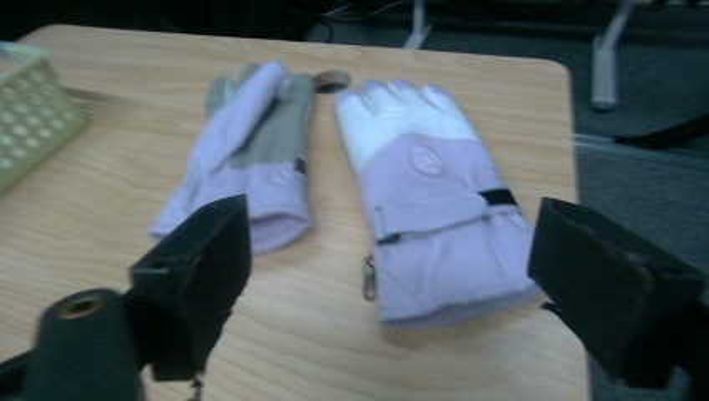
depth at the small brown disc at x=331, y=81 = 425 mm
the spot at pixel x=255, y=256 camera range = 273 mm
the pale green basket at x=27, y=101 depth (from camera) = 346 mm
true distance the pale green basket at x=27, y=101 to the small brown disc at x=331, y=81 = 301 mm
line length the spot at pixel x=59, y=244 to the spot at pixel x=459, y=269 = 318 mm
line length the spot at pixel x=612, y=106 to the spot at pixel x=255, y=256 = 1378 mm
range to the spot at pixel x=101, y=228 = 307 mm
